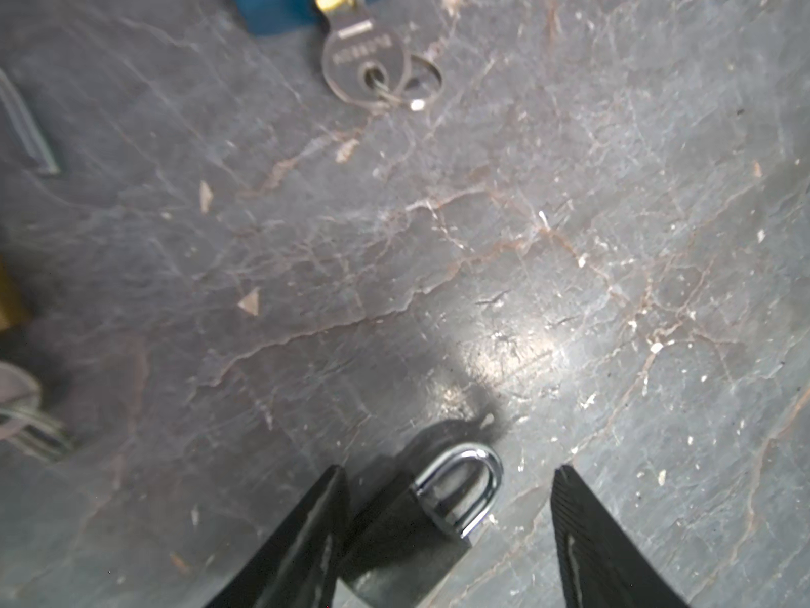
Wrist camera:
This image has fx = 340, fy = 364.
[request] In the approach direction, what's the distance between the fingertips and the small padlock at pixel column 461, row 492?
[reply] 1.1 centimeters
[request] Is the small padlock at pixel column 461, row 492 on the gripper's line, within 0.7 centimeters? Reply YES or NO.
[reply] NO
